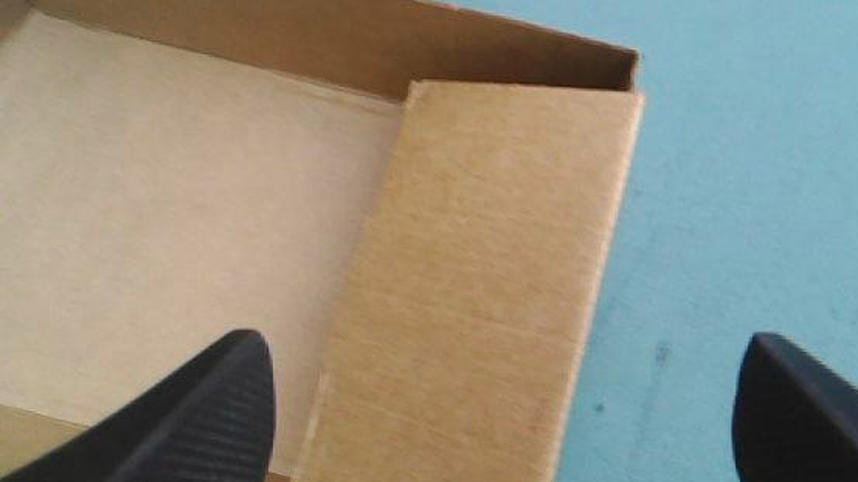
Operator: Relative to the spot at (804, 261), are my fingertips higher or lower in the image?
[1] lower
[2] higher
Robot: 1
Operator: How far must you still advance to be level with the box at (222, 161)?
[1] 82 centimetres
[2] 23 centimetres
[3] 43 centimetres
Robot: 2
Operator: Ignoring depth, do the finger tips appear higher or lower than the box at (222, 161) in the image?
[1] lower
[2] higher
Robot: 1
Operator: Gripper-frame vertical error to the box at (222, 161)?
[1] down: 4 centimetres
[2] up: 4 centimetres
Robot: 1
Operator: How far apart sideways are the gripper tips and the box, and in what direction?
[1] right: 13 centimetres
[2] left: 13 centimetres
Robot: 2
